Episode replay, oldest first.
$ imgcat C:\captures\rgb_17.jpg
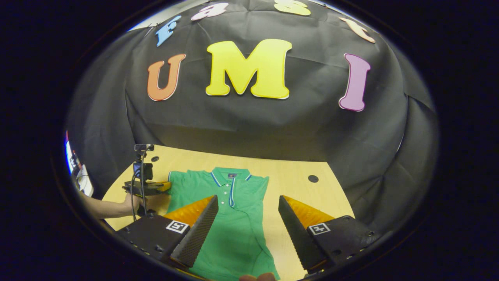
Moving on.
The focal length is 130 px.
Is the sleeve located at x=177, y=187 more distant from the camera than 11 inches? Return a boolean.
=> true
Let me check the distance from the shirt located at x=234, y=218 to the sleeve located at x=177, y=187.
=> approx 10.6 inches
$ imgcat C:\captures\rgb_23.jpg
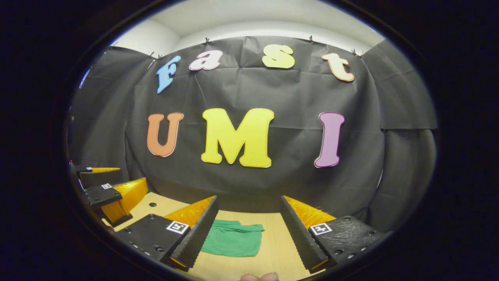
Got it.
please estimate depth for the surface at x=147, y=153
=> 23.8 inches from the camera.
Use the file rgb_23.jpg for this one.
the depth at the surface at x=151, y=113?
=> Estimated at 24.0 inches.
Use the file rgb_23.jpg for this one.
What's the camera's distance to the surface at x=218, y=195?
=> That's 23.7 inches.
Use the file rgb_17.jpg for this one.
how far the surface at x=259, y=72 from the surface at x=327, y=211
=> About 26.5 inches.
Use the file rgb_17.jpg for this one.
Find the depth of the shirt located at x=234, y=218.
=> Around 13.2 inches.
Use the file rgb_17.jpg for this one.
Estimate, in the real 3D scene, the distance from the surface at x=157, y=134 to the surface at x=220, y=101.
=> Roughly 19.9 inches in a straight line.
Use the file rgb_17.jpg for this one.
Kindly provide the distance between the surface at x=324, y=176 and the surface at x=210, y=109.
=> It comes to 26.2 inches.
